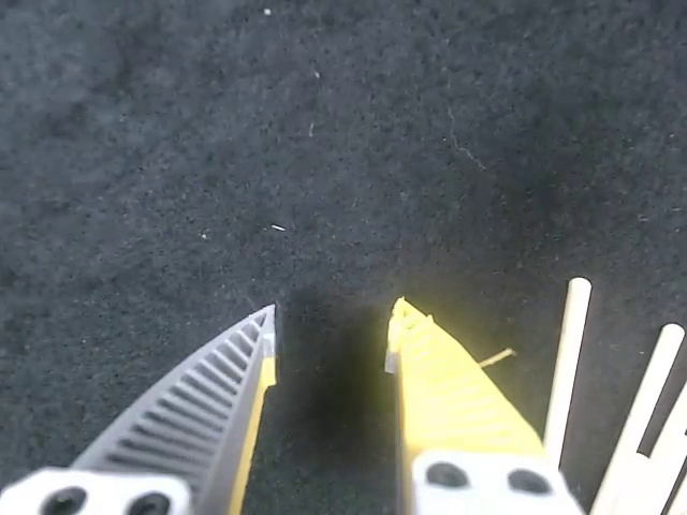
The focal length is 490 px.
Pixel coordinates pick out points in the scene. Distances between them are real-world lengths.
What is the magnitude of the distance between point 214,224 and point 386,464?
3.60 inches

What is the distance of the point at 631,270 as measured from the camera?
144 millimetres

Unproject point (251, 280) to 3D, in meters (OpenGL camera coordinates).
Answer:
(-0.021, -0.008, -0.131)

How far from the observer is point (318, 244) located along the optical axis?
0.130 meters

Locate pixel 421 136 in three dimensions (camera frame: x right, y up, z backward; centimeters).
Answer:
(2.3, 2.9, -12.5)

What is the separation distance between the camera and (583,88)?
126mm

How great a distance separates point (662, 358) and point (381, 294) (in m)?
0.094

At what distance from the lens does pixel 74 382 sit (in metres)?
0.134

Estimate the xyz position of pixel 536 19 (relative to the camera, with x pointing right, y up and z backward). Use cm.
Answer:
(5.0, 5.7, -12.0)

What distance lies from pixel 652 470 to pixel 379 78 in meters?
0.158

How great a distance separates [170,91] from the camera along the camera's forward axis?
0.115 meters

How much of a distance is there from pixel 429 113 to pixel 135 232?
8.0 centimetres

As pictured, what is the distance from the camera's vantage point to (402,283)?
0.136 m

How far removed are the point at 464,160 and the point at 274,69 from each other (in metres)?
0.053

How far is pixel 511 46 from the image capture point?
121 mm

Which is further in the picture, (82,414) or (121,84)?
(82,414)

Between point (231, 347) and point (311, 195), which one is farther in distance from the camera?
point (311, 195)

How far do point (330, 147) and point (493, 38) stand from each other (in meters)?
0.048

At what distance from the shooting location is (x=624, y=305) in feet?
0.481

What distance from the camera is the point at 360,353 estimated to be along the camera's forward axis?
0.141 m

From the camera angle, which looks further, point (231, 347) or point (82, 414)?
point (82, 414)
